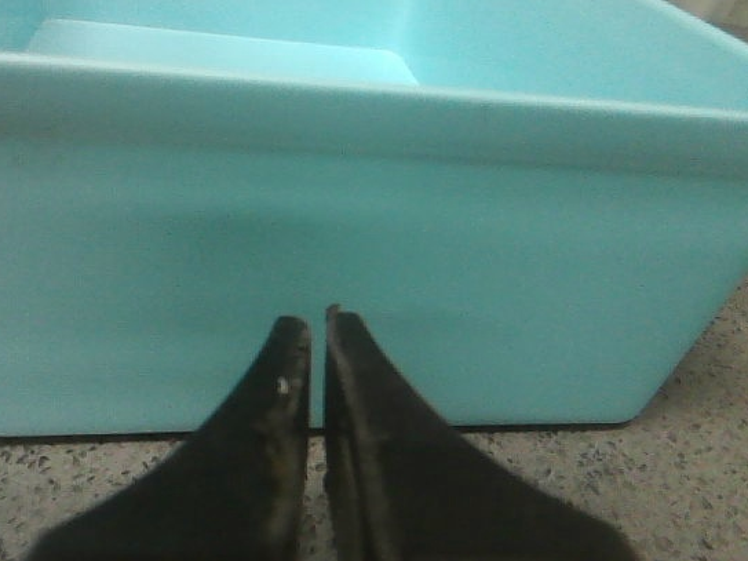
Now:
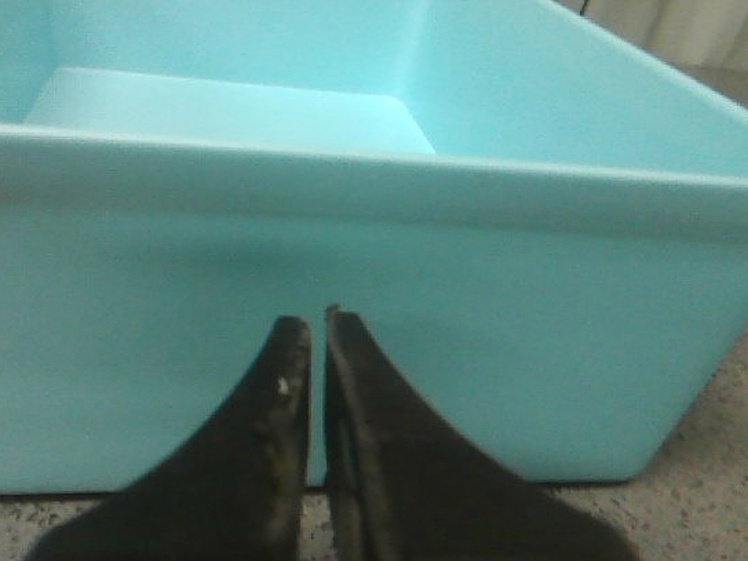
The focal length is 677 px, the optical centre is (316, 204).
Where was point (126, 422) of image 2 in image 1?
[117, 363]
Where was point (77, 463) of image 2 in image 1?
[69, 406]
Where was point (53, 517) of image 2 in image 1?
[42, 459]
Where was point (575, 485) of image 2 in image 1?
[571, 428]
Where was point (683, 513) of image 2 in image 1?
[680, 455]
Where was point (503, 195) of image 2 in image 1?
[502, 125]
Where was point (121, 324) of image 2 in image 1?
[109, 262]
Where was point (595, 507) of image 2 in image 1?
[592, 449]
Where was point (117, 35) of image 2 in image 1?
out of view
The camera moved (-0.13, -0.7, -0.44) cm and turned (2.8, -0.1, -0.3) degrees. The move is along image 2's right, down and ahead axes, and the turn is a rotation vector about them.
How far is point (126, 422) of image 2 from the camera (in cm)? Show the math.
Match in image 1: (117, 363)
Lens distortion: small
Without the rotation = (117, 363) rotated by (-2.8, 0.1, 0.3) degrees = (115, 397)
Disparity in y = 397 - 422 = -25 px
Pixels from centre = 397 - 204 = 193 px
Depth = (focal length * move down - pixels from centre * move ahead) / disparity = (677 * (-0.7) - 193 * (-0.44)) / (-25) = (-473.9 - (-84.92)) / (-25) = -388.98 / (-25) = 15.6 cm
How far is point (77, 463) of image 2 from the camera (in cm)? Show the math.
Match in image 1: (69, 406)
Lens distortion: small
Without the rotation = (69, 406) rotated by (-2.8, 0.1, 0.3) degrees = (65, 441)
Disparity in y = 441 - 463 = -22 px
Pixels from centre = 441 - 204 = 237 px
Depth = (focal length * move down - pixels from centre * move ahead) / disparity = (677 * (-0.7) - 237 * (-0.44)) / (-22) = (-473.9 - (-104.28)) / (-22) = -369.62 / (-22) = 16.8 cm
